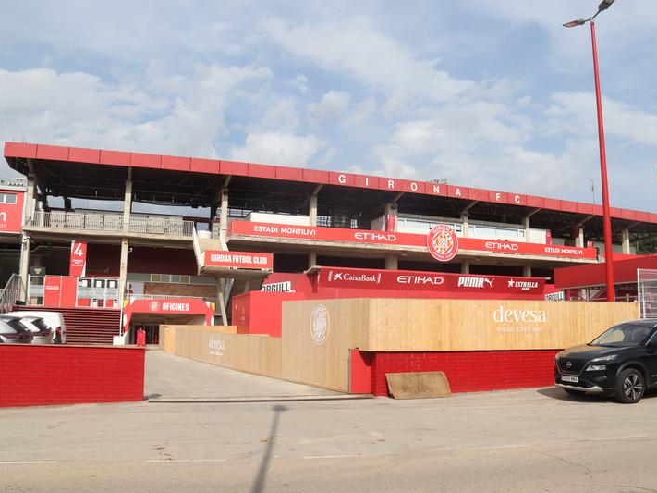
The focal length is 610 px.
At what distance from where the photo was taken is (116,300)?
4143 cm

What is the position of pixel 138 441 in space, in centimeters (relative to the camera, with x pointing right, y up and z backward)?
(-272, -279, -881)

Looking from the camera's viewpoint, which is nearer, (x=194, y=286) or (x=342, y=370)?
(x=342, y=370)

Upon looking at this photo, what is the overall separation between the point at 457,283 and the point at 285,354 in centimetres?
861

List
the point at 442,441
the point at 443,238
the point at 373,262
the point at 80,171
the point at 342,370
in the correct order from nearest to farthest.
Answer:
1. the point at 442,441
2. the point at 342,370
3. the point at 443,238
4. the point at 80,171
5. the point at 373,262

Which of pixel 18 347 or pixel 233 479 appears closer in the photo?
pixel 233 479

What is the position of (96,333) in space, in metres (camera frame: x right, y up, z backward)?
(-13.28, -4.98, -35.34)

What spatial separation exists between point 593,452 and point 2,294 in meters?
36.0

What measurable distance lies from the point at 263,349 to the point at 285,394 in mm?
6215

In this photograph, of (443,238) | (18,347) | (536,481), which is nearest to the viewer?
(536,481)

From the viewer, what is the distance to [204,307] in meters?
41.3

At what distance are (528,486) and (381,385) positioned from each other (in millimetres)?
7637

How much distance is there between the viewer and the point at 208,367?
24.8 m

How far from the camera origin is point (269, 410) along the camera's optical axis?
470 inches

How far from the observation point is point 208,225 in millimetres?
54856

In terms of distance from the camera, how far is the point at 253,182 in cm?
4851

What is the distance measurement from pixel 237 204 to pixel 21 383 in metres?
44.5

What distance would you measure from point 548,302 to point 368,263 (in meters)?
39.4

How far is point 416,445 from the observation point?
8633mm

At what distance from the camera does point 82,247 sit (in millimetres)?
40874

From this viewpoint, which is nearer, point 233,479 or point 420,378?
point 233,479

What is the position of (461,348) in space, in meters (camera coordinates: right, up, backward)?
(3.20, -2.45, -14.66)

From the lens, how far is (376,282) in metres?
22.8
